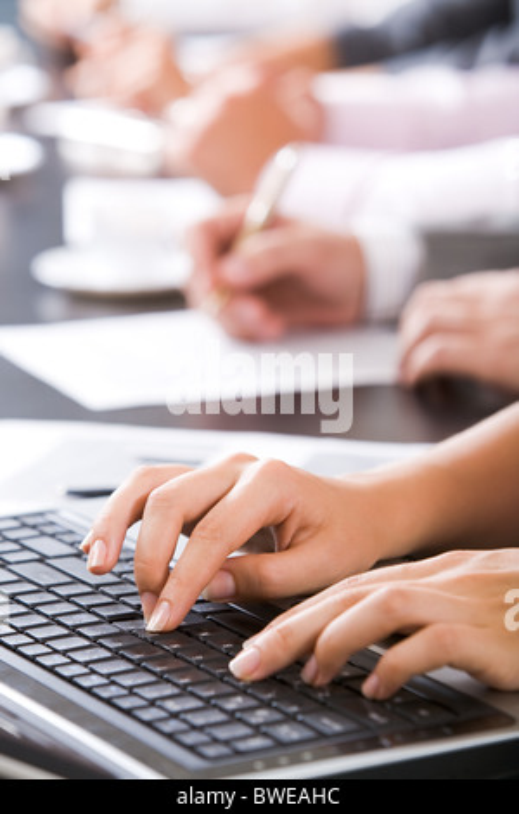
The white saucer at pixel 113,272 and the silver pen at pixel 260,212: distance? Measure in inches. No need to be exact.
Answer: 5 in
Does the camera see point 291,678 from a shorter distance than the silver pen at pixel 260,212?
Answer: yes
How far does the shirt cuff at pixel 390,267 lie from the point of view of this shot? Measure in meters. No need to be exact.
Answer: 1.55 m
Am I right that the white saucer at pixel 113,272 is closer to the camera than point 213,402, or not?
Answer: no
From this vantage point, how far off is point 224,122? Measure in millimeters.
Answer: 1941 mm
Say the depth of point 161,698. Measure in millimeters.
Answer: 951 mm
